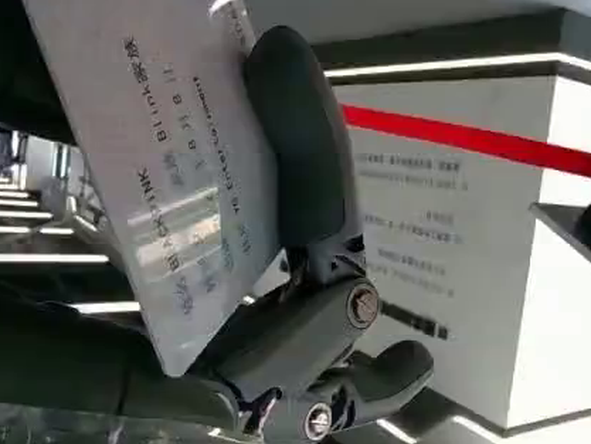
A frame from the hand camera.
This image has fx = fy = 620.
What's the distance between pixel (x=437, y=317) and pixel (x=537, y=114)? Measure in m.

Roughly 1.28 m.

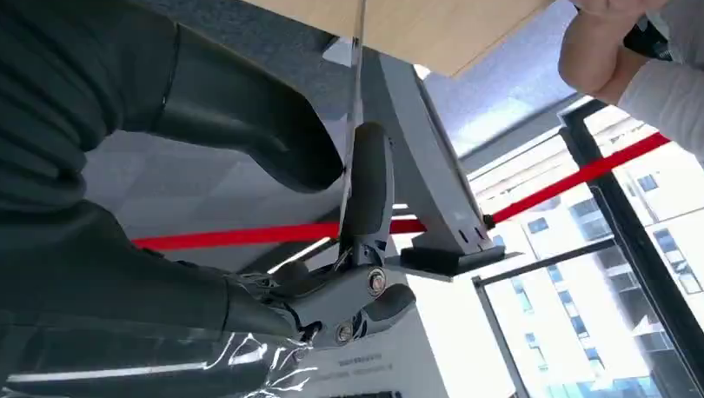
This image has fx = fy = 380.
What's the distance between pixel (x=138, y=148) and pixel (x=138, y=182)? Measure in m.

Roughly 0.37 m.

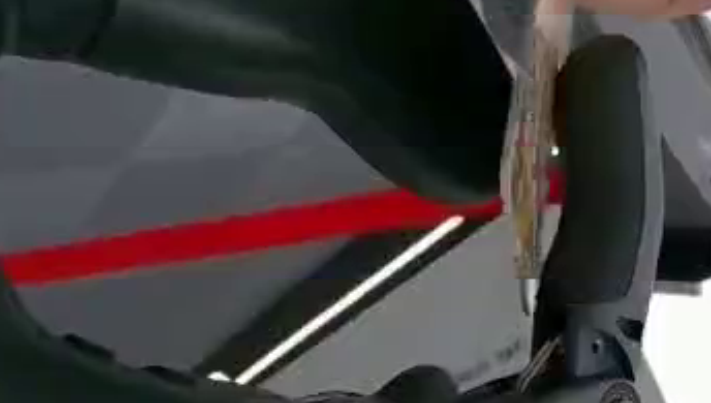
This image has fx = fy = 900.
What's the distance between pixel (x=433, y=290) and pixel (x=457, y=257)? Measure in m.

Roughly 0.23 m.

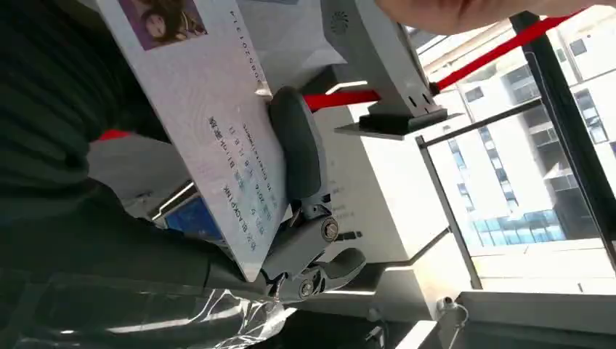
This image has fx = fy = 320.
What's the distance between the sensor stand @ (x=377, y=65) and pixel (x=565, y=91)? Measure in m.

Roughly 2.54 m.

